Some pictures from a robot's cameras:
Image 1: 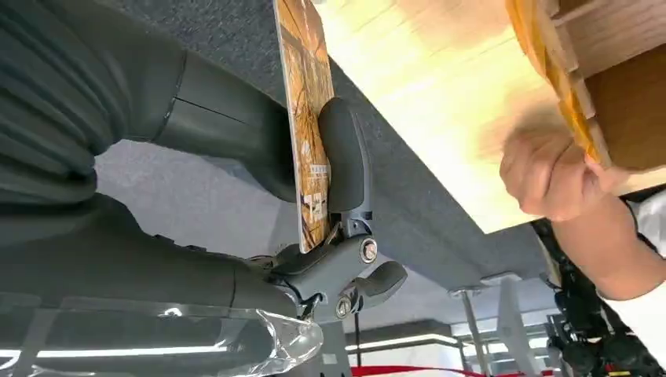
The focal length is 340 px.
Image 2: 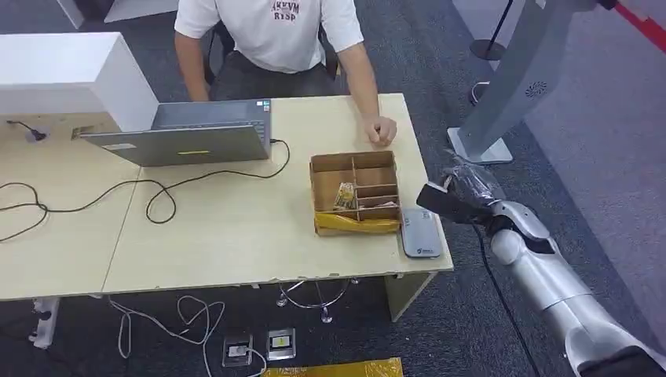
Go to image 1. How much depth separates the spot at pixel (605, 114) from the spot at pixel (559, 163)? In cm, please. 11.1 centimetres.
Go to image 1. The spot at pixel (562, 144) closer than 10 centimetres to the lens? No.
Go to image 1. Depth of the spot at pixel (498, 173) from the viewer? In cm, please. 40.2 centimetres.
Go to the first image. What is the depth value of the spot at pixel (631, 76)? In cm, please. 17.8 centimetres.
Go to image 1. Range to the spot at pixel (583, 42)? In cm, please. 17.4 centimetres.
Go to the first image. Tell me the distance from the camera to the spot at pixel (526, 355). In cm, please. 264.9 centimetres.
